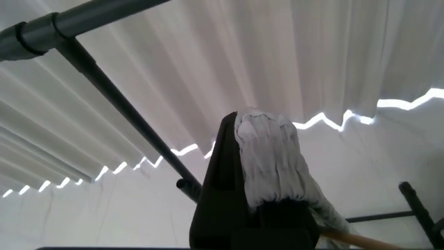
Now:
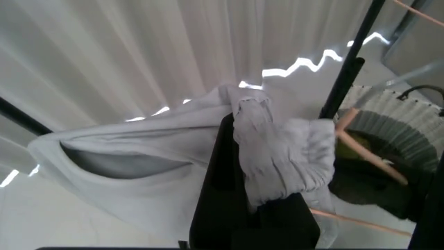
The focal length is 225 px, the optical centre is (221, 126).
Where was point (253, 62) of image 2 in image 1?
[367, 91]
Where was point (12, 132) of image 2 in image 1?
[128, 130]
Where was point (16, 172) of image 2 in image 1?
[125, 164]
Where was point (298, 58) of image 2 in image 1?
[431, 89]
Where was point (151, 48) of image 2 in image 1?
[256, 67]
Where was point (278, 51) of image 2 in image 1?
[404, 79]
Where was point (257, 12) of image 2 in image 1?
[385, 32]
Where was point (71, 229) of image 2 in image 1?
[155, 227]
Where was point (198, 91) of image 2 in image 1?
[295, 115]
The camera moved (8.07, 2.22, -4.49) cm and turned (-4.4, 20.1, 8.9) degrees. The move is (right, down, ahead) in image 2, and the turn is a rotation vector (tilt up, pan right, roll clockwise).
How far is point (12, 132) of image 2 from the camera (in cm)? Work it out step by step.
In image 1: (128, 130)
Lens distortion: small
Without the rotation = (128, 130) rotated by (4.4, -20.1, -8.9) degrees = (16, 137)
Disparity in y = 137 - 132 = 5 px, too small to triangulate
Depth by eye ~ 112.8 cm
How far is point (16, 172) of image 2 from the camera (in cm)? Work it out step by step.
In image 1: (125, 164)
Lens distortion: small
Without the rotation = (125, 164) rotated by (4.4, -20.1, -8.9) degrees = (21, 178)
Disparity in y = 178 - 172 = 6 px, too small to triangulate
Depth by eye ~ 135.1 cm
